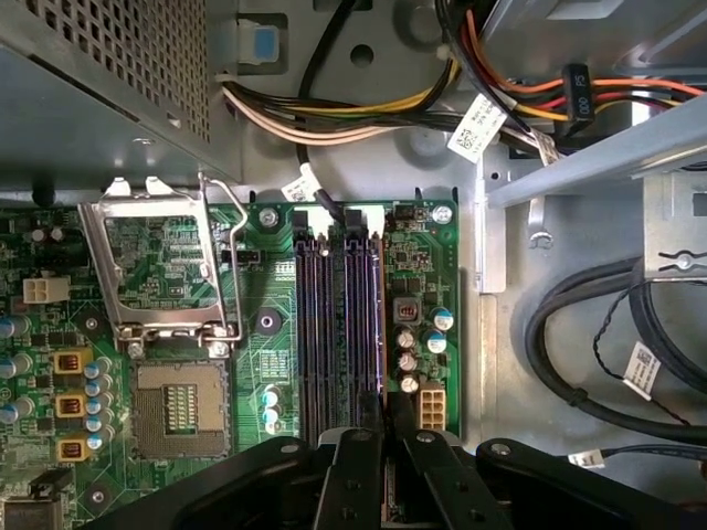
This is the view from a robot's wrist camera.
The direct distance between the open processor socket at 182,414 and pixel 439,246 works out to 13 cm.
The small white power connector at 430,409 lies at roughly 17 cm from the camera.
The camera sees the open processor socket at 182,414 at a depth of 18 cm.
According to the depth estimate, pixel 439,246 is 18 cm from the camera.
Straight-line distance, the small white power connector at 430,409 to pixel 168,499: 11 cm.
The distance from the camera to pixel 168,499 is 8 cm.
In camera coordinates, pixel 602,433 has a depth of 20 cm.
